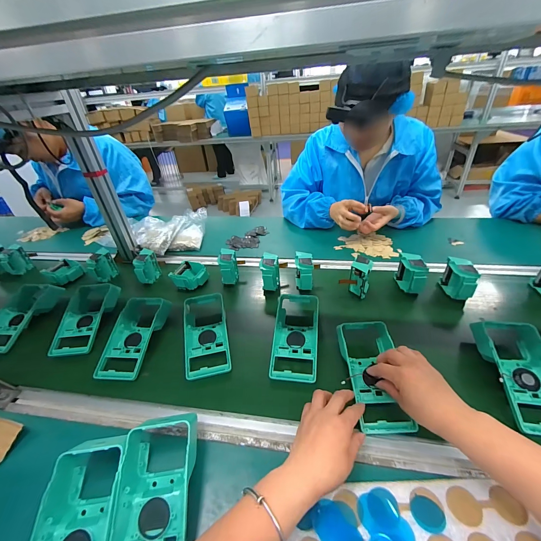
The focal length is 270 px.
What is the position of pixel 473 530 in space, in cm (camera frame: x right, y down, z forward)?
(21.8, 28.0, 28.9)

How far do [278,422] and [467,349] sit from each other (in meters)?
0.371

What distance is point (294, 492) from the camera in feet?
0.889

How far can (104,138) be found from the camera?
1.051 metres

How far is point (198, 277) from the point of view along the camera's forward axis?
0.697m

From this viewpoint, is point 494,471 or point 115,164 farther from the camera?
point 115,164

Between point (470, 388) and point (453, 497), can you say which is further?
point (470, 388)

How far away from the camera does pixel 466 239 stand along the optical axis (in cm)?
92.4

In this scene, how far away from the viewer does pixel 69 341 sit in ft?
1.892

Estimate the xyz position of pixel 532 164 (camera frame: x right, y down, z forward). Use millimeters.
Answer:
(834, -339, 857)

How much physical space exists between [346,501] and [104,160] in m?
1.265

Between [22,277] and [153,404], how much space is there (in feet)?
2.542

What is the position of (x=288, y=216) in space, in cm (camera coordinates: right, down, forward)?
(6.7, -19.8, 99.2)

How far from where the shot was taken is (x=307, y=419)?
1.166 ft

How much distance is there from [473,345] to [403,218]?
0.492 meters

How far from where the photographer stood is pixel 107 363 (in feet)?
1.684

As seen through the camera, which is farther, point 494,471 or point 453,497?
point 453,497

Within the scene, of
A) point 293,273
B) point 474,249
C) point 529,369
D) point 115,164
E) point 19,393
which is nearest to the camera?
point 529,369

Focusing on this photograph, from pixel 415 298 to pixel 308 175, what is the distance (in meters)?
0.570

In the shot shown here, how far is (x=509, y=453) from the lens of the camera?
0.280 meters

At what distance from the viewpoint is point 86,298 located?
0.675m

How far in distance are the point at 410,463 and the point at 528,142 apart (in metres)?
1.047

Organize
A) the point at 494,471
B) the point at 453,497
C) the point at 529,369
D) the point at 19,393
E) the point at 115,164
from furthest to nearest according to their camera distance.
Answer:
the point at 115,164
the point at 19,393
the point at 529,369
the point at 453,497
the point at 494,471
